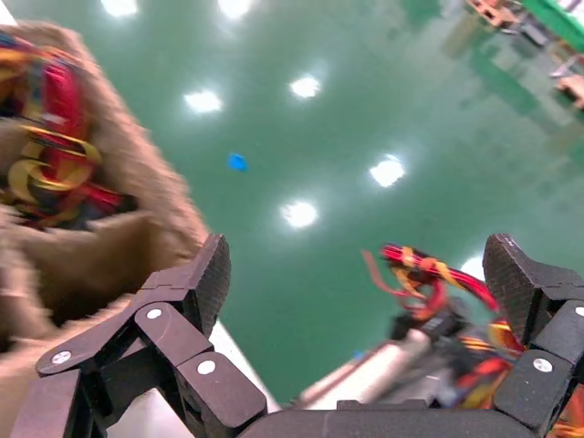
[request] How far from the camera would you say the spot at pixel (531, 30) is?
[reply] ~4.88 metres
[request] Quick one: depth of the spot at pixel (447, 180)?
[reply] ~2.35 metres
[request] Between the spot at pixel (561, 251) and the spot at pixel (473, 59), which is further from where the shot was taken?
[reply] the spot at pixel (473, 59)
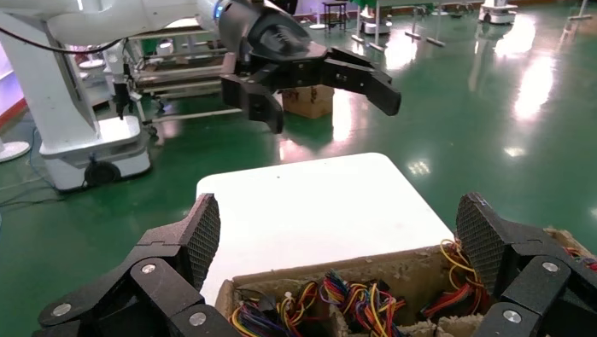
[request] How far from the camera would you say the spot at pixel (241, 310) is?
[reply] ~0.36 metres
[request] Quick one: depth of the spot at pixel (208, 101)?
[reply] ~3.56 metres
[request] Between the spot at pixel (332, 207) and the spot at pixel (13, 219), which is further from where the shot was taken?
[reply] the spot at pixel (13, 219)
